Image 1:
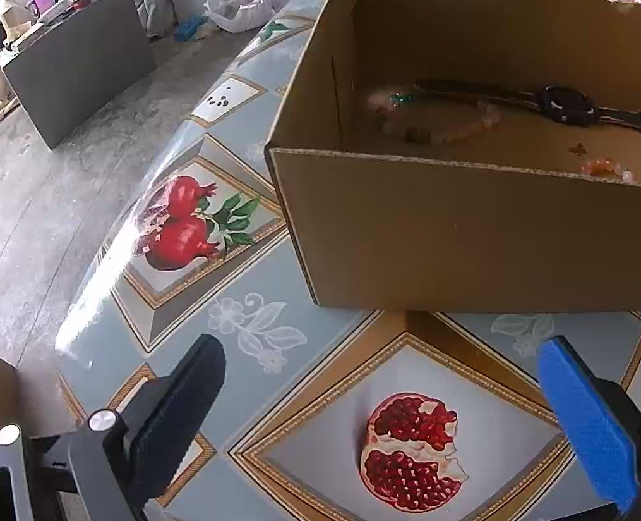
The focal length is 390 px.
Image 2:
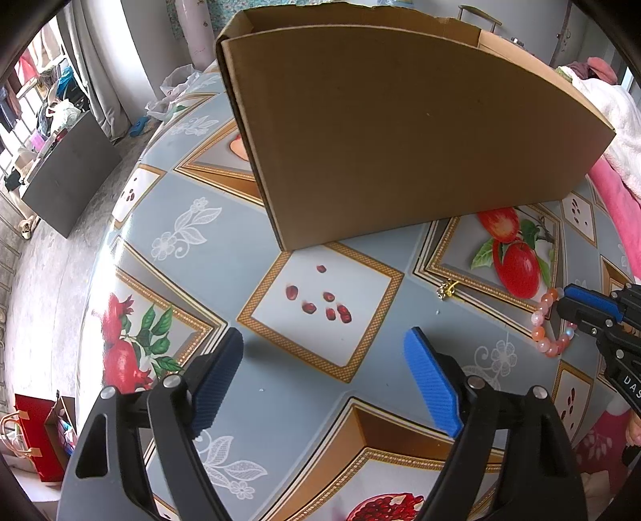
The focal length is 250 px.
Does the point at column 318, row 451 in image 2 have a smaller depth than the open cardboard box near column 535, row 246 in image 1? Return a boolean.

true

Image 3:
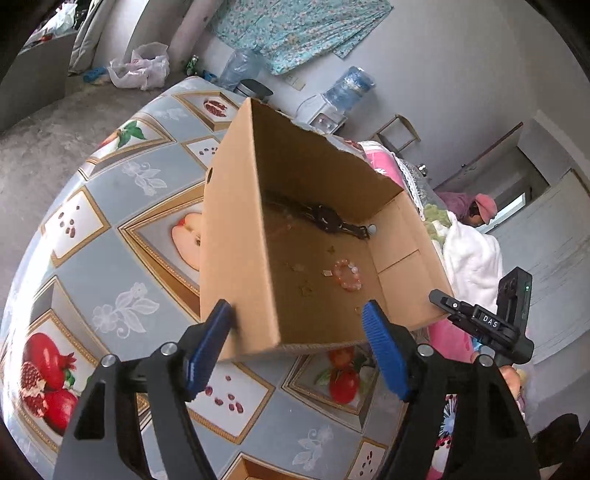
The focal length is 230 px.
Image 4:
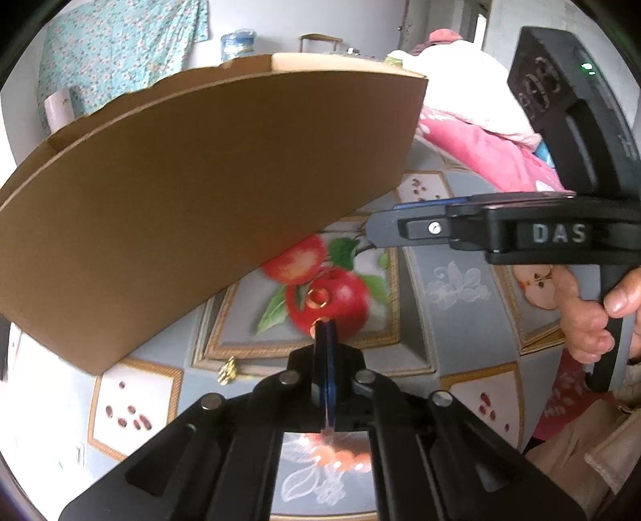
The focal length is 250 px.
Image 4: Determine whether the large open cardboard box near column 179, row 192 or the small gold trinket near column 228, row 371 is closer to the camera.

the large open cardboard box

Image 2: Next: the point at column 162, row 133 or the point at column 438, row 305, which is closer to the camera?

the point at column 438, row 305

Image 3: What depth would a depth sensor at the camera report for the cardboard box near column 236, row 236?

about 5.2 inches

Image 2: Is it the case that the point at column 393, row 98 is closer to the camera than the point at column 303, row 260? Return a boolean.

true

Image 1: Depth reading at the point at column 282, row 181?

about 5.1 inches

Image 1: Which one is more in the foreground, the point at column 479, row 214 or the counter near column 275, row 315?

the point at column 479, row 214

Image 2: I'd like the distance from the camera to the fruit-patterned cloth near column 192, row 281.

about 5.3 inches

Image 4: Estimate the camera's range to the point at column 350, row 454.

about 3.5 inches

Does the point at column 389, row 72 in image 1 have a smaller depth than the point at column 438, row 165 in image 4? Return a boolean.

false

